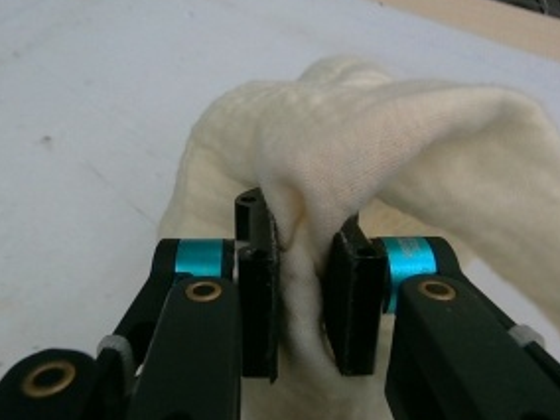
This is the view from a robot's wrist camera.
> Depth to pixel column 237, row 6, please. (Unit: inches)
Around 13.5 in.
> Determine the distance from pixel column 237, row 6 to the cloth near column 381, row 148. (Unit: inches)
Around 11.6 in.
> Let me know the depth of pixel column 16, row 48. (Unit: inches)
Roughly 13.1 in from the viewpoint.
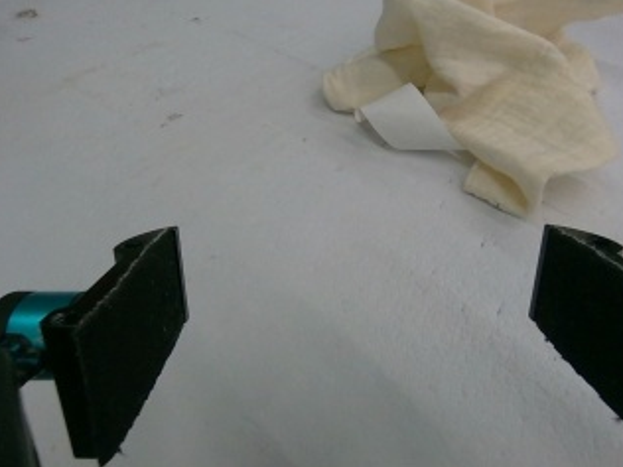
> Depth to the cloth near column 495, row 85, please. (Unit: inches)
Around 8.6 in.
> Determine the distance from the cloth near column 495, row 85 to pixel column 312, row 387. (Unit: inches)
Around 6.9 in.
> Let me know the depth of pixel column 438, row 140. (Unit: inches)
Roughly 8.5 in from the viewpoint.
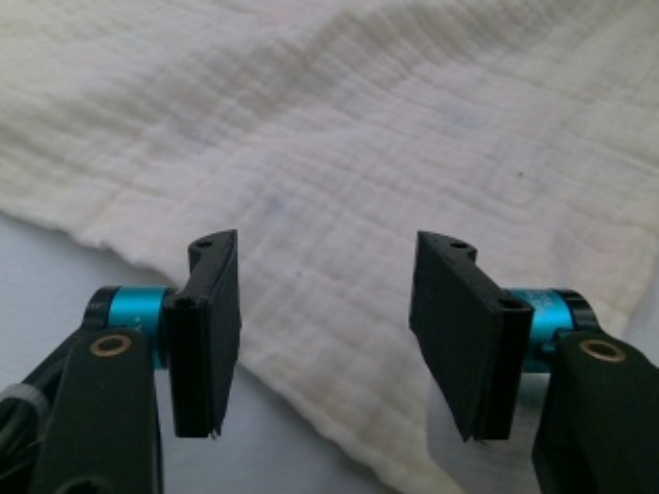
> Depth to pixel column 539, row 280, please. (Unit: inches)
Around 5.6 in.
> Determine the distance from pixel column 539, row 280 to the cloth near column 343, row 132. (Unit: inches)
Around 3.3 in.
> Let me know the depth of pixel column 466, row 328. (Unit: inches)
Roughly 3.1 in from the viewpoint.
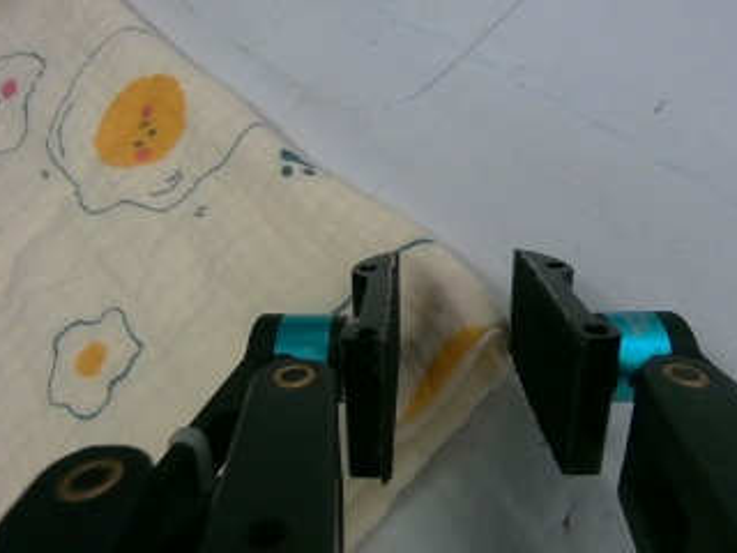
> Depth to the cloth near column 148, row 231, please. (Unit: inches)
Around 6.3 in.
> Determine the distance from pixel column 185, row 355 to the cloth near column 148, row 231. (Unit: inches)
Around 1.8 in.
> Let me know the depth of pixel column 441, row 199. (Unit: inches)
Roughly 5.1 in from the viewpoint.
